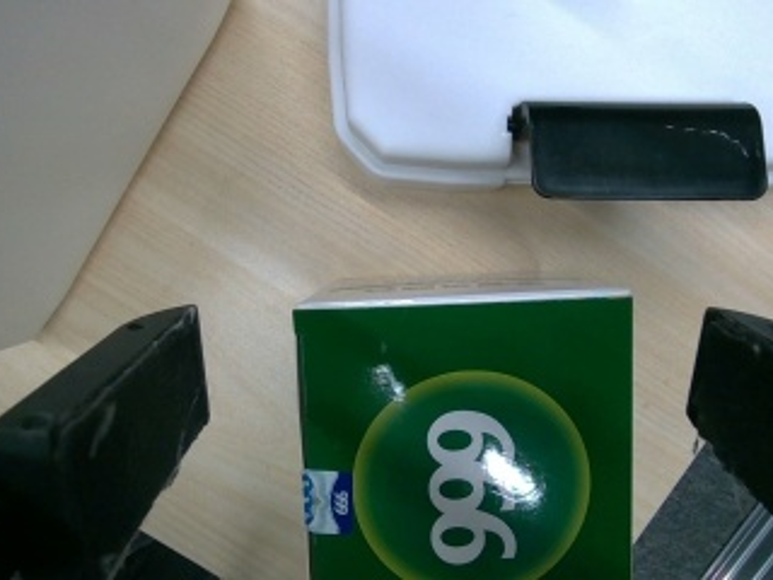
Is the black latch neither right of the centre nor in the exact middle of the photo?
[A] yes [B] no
B
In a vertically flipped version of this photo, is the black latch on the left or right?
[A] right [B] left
A
